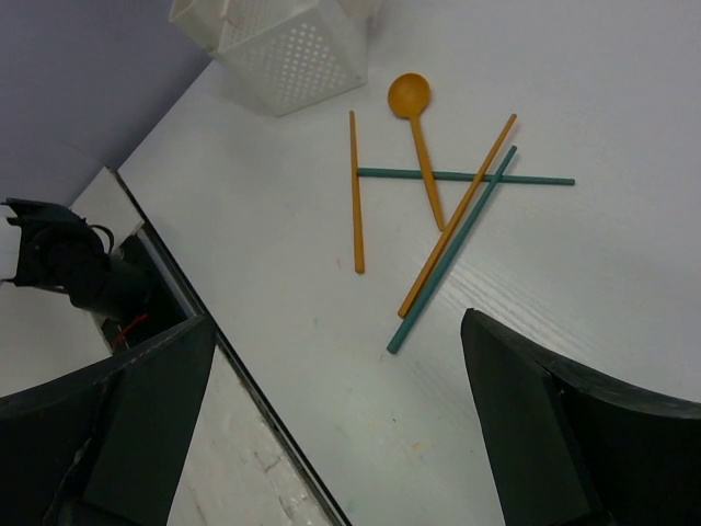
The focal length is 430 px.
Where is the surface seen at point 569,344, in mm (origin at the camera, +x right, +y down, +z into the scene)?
(137, 49, 272)

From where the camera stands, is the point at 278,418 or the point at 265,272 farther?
the point at 265,272

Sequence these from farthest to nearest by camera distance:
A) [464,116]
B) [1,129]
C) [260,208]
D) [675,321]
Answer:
[1,129], [260,208], [464,116], [675,321]

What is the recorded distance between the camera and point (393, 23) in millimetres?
477

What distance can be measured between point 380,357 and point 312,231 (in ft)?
0.47

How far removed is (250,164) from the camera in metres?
0.50

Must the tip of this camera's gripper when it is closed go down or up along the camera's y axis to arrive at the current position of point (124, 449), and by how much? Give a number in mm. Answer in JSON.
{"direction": "down", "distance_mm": 19}

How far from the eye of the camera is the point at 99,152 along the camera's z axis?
2.117 feet

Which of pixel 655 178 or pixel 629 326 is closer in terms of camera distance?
pixel 629 326

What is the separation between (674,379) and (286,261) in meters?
0.30

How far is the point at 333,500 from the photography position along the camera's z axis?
0.31 m

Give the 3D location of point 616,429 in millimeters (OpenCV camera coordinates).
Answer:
(39, 24, 63)

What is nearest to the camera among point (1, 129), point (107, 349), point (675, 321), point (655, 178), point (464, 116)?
point (675, 321)

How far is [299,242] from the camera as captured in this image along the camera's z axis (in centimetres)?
41.3

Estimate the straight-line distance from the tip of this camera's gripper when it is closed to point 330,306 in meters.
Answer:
0.22

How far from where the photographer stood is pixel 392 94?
16.26 inches

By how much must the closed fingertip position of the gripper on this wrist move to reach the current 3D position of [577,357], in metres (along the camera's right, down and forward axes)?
(0.145, 0.038, 0.118)

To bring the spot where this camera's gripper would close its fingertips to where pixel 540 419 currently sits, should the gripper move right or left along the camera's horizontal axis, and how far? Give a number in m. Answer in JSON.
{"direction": "right", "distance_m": 0.044}

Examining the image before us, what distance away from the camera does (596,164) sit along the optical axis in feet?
1.01

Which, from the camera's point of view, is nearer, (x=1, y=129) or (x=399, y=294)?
(x=399, y=294)

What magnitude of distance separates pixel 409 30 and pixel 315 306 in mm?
314

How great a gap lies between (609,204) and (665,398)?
258 mm

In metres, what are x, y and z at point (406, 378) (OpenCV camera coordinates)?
(0.039, 0.081, 0.312)

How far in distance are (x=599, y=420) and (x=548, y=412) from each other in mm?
19

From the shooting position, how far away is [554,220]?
1.008 feet

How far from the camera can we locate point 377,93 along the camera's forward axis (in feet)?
1.46

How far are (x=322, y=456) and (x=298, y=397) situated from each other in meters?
0.05
